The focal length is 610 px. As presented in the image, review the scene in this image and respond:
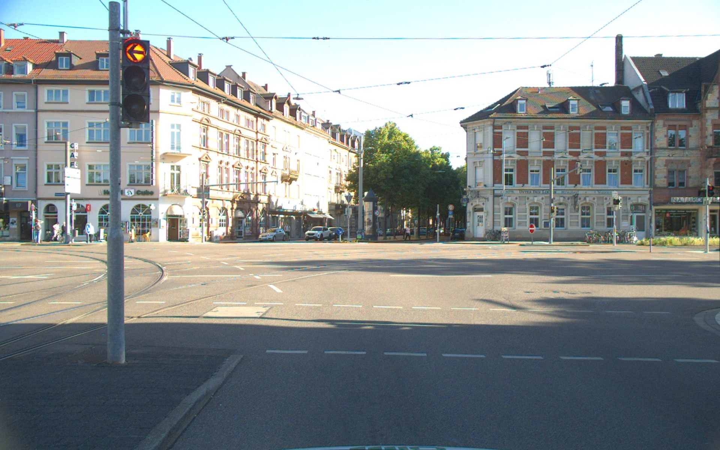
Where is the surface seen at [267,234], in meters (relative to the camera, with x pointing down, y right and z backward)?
(1.31, -10.66, -65.47)

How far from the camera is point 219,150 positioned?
2556 inches

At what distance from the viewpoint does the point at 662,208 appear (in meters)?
58.2

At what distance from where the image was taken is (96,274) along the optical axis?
16.7m

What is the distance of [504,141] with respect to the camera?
191ft

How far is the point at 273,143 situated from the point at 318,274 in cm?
6284

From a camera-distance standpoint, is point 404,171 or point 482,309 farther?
point 404,171

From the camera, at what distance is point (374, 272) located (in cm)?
1745

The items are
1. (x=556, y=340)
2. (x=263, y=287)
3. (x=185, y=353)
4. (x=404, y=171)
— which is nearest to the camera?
(x=185, y=353)

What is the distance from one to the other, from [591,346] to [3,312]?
876 centimetres

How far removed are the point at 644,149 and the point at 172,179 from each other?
45388mm

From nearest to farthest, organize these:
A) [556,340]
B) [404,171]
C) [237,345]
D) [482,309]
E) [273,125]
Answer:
1. [237,345]
2. [556,340]
3. [482,309]
4. [404,171]
5. [273,125]

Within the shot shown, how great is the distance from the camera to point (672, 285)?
14.9 m

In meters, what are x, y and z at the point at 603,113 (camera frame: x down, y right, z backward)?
(-9.91, 22.94, -58.35)

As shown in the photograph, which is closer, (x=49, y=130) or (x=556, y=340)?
(x=556, y=340)

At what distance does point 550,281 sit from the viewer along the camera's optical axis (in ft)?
50.9

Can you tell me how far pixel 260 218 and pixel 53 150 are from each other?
24707 mm

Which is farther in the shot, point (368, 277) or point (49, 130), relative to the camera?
point (49, 130)

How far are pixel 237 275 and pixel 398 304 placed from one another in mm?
6554

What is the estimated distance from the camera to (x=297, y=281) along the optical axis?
14.7m

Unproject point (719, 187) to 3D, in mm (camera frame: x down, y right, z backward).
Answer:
(-3066, 33236, -56893)

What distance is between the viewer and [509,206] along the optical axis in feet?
191

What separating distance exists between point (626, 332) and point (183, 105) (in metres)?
55.4
